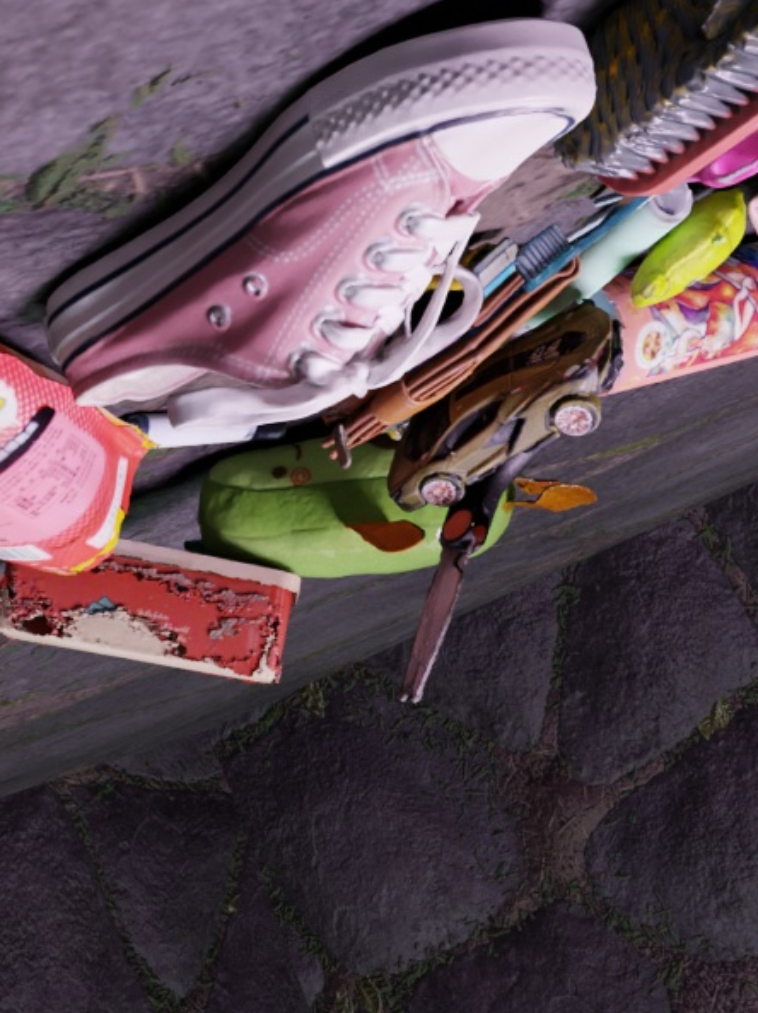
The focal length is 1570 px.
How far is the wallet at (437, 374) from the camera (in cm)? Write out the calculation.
Edge pixels: (332, 456), (578, 257)
Actual size across the view ≈ 15.9 cm
Size in pixels = √((578 - 332)² + (456 - 257)²) = 316 px
Depth = focal length × actual size / size in pixels = 1570 × 15.9 / 316 = 79.0 cm
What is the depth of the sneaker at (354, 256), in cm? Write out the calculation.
Edge pixels: (87, 406), (570, 27)
Actual size across the view ≈ 21.4 cm
Size in pixels = √((570 - 87)² + (406 - 27)²) = 614 px
Depth = focal length × actual size / size in pixels = 1570 × 21.4 / 614 = 54.7 cm
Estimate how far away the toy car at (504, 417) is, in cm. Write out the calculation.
Edge pixels: (388, 474), (621, 347)
Actual size across the view ≈ 13.7 cm
Size in pixels = √((621 - 388)² + (474 - 347)²) = 265 px
Depth = focal length × actual size / size in pixels = 1570 × 13.7 / 265 = 81.2 cm
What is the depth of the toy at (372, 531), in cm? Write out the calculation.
Edge pixels: (202, 485), (595, 501)
Actual size across the view ≈ 24.1 cm
Size in pixels = √((595 - 202)² + (501 - 485)²) = 393 px
Depth = focal length × actual size / size in pixels = 1570 × 24.1 / 393 = 96.3 cm
